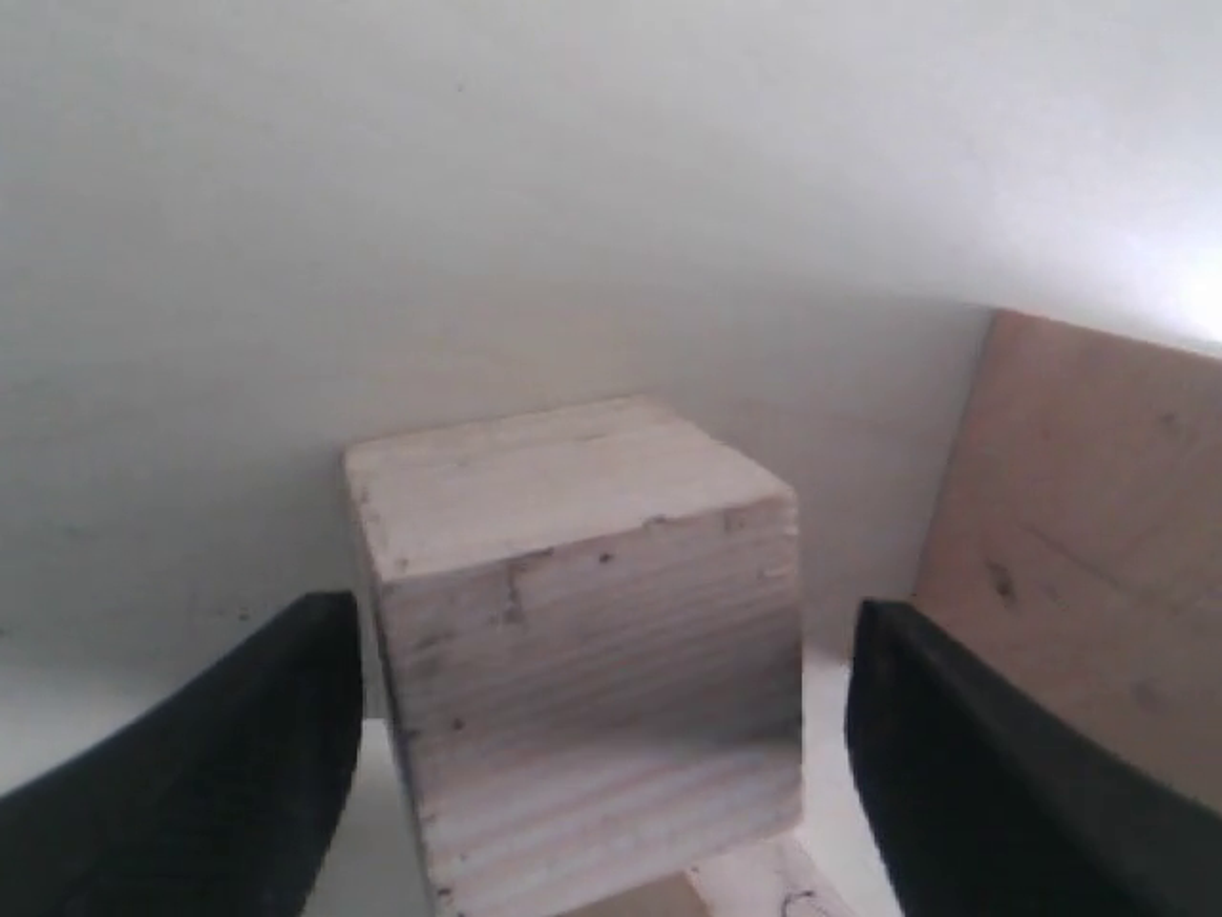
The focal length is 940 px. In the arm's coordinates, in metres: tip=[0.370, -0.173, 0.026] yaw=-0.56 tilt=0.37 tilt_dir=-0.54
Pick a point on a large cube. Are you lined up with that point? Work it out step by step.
Large cube: at (583, 568)
Where the gripper would land: (620, 666)
Offset right in the picture ~ -0.007 m
Offset up in the picture ~ 0.018 m
Picture right, in the arm's axes = (cos(yaw), sin(yaw)) = (cos(-0.56), sin(-0.56)) = (0.847, -0.531)
Picture up, in the arm's axes = (-sin(yaw), cos(yaw)) = (0.531, 0.847)
Move = offset right * picture right + offset up * picture up = -0.007 * (0.847, -0.531) + 0.018 * (0.531, 0.847) = (0.004, 0.019) m
Target = tip + move = (0.370, -0.173) + (0.004, 0.019) = (0.374, -0.154) m
Length of the move = sqrt(0.004**2 + 0.019**2) = 0.019 m
Lined up (within 0.02 m)? 0.019 < 0.02, so yes
